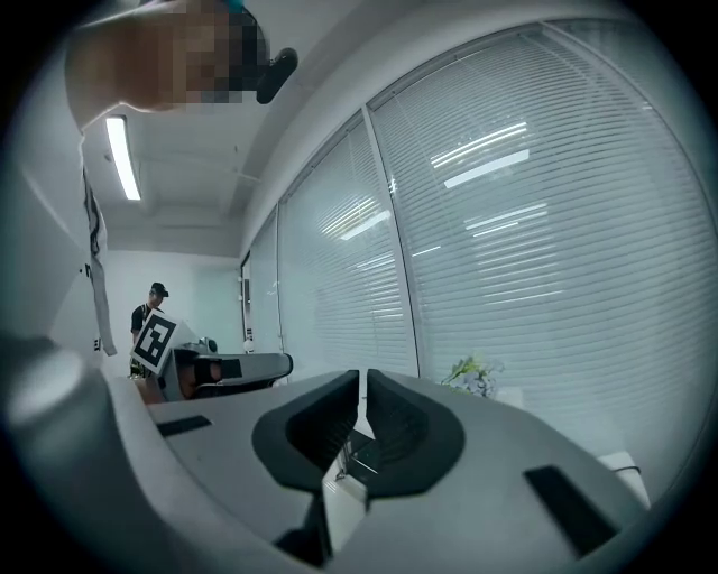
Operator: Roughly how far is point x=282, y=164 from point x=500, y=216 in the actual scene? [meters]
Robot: Best guess: 2.0 m.
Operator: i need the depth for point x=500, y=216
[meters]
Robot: Around 0.4 m.
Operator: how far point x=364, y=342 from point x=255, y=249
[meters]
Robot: Just about 2.1 m.
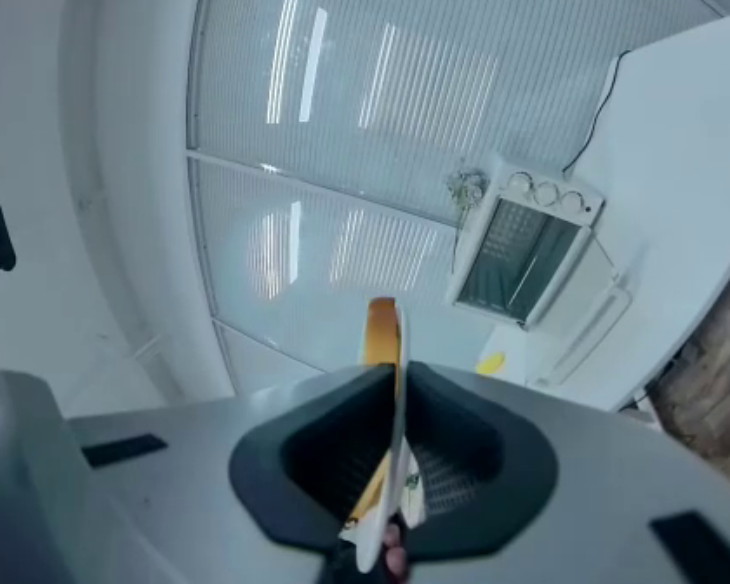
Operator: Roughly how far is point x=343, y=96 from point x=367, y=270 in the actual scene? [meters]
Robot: Best guess: 0.7 m.
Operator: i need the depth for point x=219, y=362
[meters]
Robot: Around 2.1 m.
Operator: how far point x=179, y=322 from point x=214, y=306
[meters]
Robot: Just about 0.6 m.
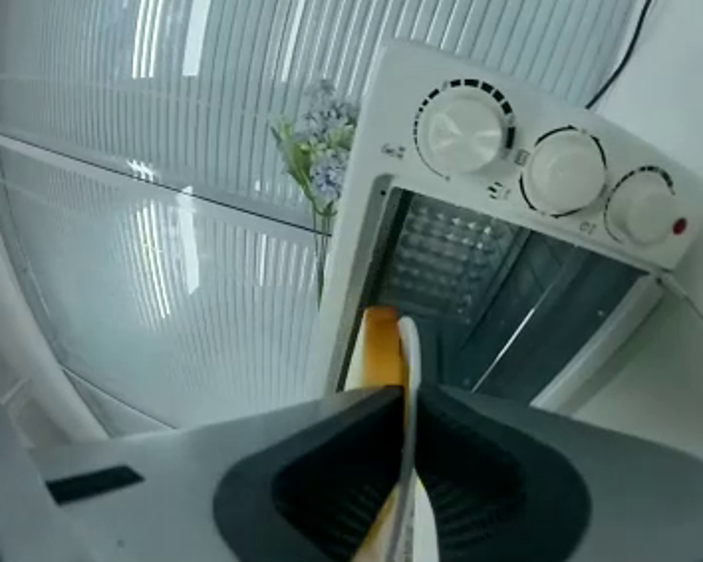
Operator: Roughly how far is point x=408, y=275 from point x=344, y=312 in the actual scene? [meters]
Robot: Best guess: 0.3 m.
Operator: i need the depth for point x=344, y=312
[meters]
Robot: Around 0.2 m.
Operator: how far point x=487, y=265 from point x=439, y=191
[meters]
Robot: Just about 0.4 m.
